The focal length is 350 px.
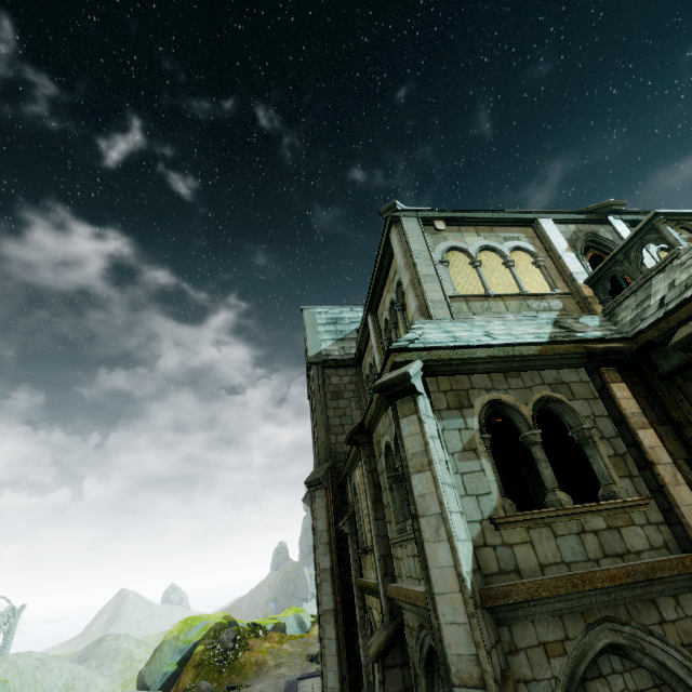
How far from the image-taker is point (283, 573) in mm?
73562

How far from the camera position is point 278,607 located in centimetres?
7000

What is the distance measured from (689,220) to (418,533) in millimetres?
8896

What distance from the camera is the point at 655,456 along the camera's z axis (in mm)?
5594

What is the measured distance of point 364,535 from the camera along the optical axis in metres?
10.4

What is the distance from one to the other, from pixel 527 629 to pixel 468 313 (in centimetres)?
613

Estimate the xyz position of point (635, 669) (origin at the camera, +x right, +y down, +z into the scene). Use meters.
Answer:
(3.76, 4.22, 4.50)

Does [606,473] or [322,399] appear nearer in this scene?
[606,473]

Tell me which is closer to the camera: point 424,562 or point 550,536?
point 424,562

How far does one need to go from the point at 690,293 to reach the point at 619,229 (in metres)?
6.57

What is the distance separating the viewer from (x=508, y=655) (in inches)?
165

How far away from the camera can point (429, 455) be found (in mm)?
5055

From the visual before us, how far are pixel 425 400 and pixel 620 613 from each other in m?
3.67

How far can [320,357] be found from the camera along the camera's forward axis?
17.6 metres

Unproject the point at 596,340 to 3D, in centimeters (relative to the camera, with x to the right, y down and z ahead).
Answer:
(508, -12, 703)

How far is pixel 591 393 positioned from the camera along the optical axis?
639cm

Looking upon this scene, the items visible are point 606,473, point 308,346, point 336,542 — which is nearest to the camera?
point 606,473

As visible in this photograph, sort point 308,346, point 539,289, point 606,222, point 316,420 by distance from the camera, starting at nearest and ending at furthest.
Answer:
point 606,222 → point 316,420 → point 308,346 → point 539,289

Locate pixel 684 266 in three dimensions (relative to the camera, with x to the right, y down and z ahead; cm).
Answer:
(634, -149, 647)

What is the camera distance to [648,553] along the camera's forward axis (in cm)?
500

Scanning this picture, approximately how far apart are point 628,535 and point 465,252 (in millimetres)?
7272

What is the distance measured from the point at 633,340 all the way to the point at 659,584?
4.14 metres

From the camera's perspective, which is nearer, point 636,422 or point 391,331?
point 636,422
